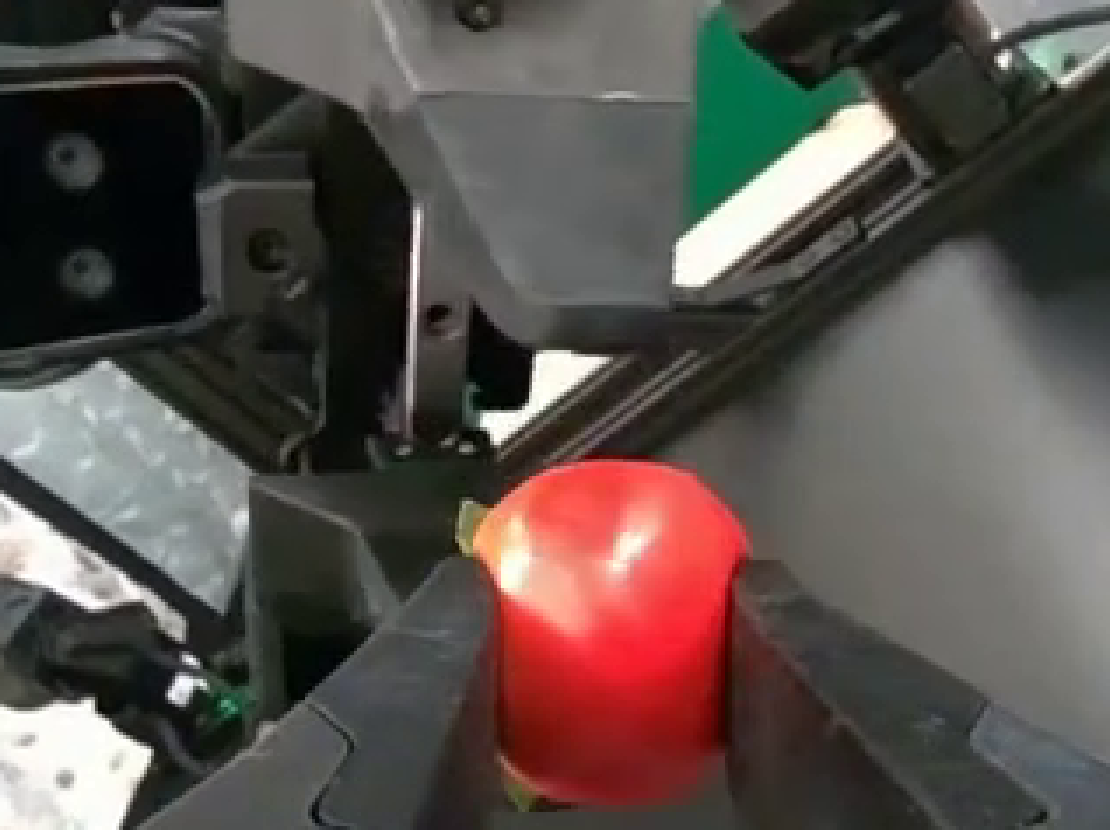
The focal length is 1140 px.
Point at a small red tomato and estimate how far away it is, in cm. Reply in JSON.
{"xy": [611, 541], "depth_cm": 9.7}
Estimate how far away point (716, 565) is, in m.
0.099
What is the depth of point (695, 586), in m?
0.097
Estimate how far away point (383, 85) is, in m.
0.119
